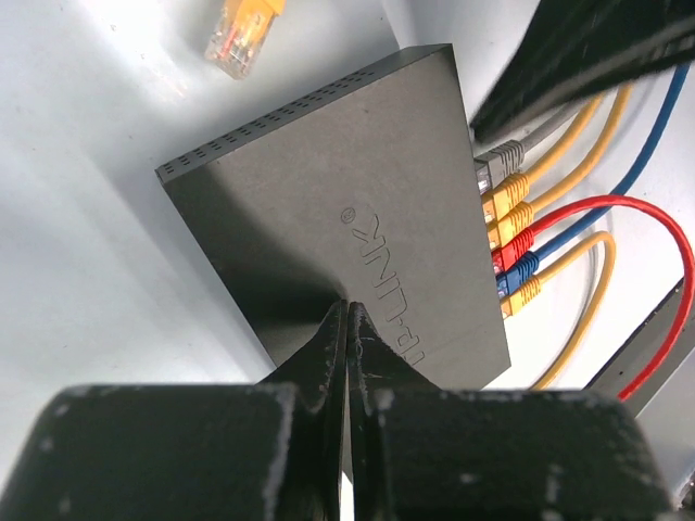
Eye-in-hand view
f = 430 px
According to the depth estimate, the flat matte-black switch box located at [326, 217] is 129mm from the camera.
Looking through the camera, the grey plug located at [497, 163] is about 170mm away.
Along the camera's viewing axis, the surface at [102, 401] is 34mm out.
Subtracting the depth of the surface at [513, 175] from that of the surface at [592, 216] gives 54mm.
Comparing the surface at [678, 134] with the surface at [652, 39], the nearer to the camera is the surface at [652, 39].
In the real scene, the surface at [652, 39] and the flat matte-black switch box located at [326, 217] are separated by 95mm, point to point.
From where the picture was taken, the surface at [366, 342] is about 109mm away.
